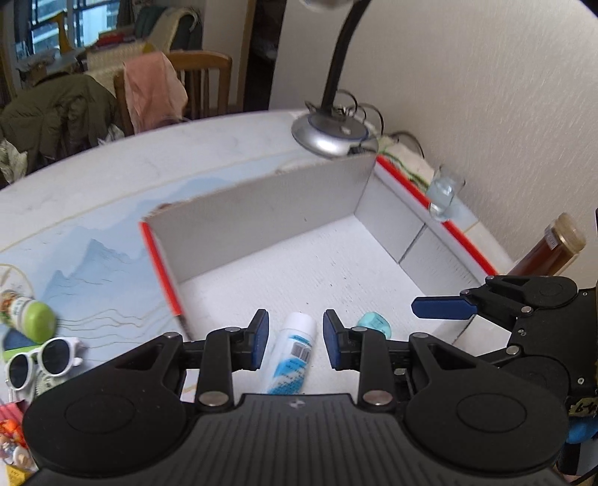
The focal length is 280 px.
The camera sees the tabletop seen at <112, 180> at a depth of 14.5 in.
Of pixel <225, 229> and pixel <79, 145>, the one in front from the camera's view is pixel <225, 229>.
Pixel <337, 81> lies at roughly 18.8 in from the camera.
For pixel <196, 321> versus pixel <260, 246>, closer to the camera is pixel <196, 321>.
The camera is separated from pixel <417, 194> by 11.5 in.
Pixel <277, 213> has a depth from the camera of 11.9 in.
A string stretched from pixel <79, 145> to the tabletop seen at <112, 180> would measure 31.8 in.
